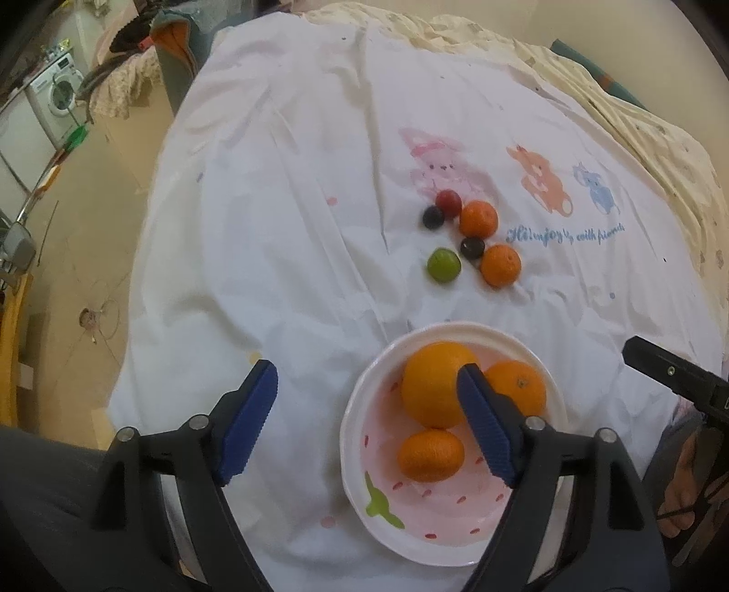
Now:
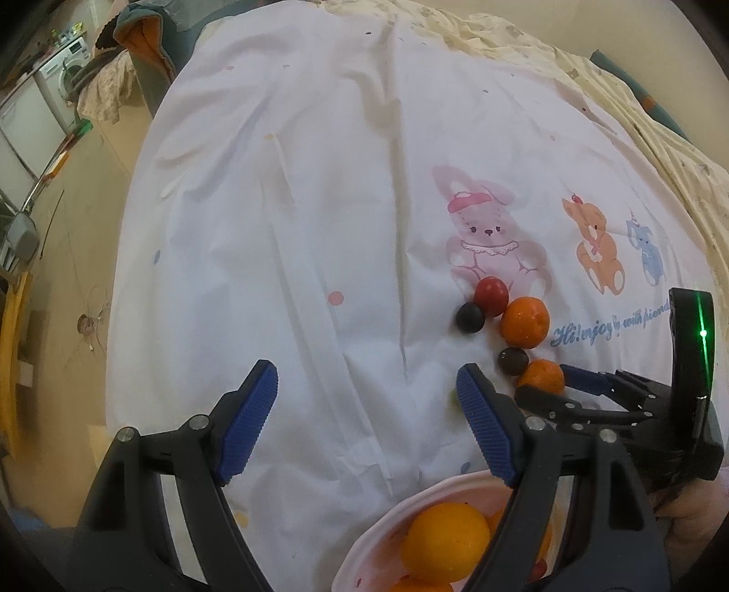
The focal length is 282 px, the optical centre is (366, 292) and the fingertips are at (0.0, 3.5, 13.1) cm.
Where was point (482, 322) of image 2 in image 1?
[443, 220]
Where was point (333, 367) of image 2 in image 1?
[334, 242]
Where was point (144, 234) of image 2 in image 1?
[178, 176]
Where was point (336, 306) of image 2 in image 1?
[333, 206]
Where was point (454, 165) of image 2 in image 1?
[416, 127]
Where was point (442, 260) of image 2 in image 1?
[409, 182]
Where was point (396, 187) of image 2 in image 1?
[371, 136]
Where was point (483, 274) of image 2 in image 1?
[441, 190]
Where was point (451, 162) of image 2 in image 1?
[413, 125]
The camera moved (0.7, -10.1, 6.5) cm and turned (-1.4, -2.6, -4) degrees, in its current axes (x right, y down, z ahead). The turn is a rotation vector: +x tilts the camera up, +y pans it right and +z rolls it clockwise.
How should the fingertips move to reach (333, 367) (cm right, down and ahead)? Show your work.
Match in image 1: (334, 242)
Lens distortion: small
Corrected for the turn = (334, 242) rotated by (1.4, 2.6, 4) degrees = (351, 233)
Shift in y = 233 - 367 = -134 px
Pixels from centre = 233 - 292 = -59 px
Depth = (focal length · move down - pixels from centre · move ahead) / shift = (282 · (-10.1) - (-59) · 6.5) / (-134) = (-2848.2 - (-383.5)) / (-134) = -2464.7 / (-134) = 18.4 cm
Right of the camera ≈ -2.2 cm
Down from the camera ≈ 5.1 cm
Offset = (right, down, depth) - fingertips = (-2.2, 5.1, 18.4) - (0.0, 3.5, 13.1) = (-2.2, 1.6, 5.3) cm
Between the fingers? no
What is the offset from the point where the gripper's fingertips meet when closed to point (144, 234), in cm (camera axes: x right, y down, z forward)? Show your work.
Match in image 1: (178, 176)
Lens distortion: too large to triangulate
Estimated depth ≈ 17.6 cm
Right of the camera ≈ -18.5 cm
Down from the camera ≈ -4.8 cm
Offset = (right, down, depth) - fingertips = (-18.5, -4.8, 17.6) - (0.0, 3.5, 13.1) = (-18.5, -8.3, 4.5) cm
Between the fingers? no
